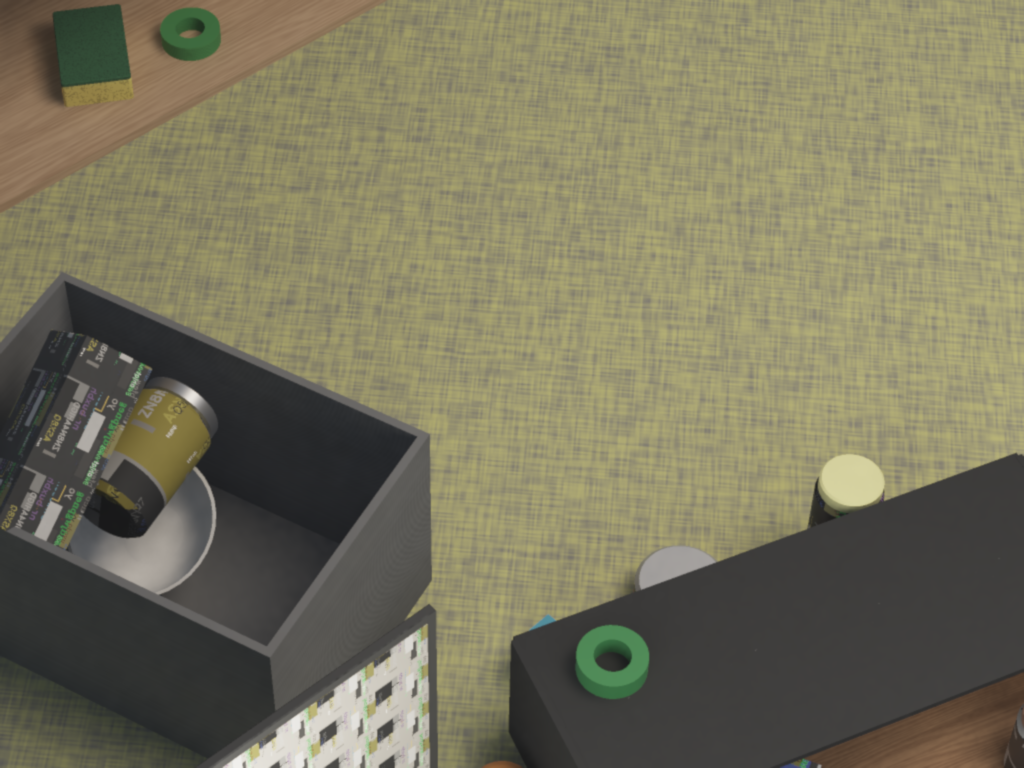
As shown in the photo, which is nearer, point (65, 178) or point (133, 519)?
point (133, 519)

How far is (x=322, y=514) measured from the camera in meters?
2.41

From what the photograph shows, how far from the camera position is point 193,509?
2.37 m

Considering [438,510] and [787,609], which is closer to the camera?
[787,609]

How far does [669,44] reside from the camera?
2.86 metres

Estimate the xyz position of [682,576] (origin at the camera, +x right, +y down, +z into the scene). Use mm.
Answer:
(146, 165, 2239)

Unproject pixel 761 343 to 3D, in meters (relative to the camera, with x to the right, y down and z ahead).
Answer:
(0.248, -0.040, 2.594)

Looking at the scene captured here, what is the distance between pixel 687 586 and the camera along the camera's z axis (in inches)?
87.90

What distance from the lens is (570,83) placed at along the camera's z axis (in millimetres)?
2821

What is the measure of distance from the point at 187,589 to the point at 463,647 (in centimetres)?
26.1

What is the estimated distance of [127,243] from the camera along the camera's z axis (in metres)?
2.67

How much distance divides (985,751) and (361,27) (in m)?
1.09

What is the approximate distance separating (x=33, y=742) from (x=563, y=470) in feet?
1.84

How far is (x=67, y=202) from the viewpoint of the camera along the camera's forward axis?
2.70 metres

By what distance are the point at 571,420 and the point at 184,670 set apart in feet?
1.71

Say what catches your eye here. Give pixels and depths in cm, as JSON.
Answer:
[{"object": "box", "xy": [64, 433], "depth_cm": 218.4}, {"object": "jar", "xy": [151, 457], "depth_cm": 225.8}]

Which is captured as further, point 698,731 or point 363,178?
point 363,178

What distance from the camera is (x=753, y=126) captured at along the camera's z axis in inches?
109.63
